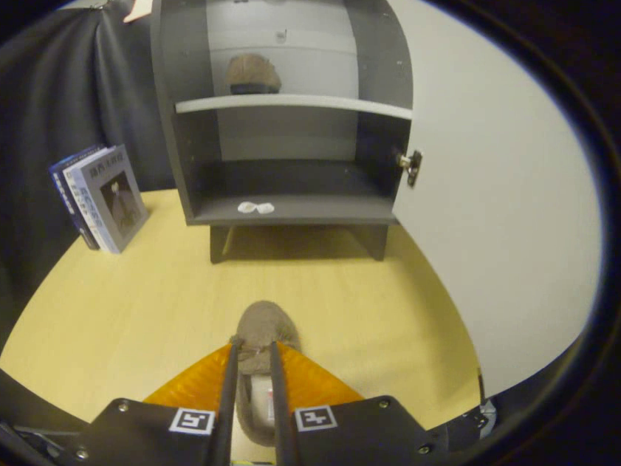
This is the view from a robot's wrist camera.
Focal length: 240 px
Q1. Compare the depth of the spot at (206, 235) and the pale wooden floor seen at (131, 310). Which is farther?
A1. The spot at (206, 235)

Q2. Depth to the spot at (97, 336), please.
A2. About 24.9 cm

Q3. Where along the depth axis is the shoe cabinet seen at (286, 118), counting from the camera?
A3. About 57.3 cm

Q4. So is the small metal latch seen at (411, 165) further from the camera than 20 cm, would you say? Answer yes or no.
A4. Yes

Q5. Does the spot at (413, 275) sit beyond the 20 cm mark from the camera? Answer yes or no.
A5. Yes

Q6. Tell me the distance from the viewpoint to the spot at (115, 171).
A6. About 38.5 cm

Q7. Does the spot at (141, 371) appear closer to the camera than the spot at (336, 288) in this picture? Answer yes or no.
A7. Yes

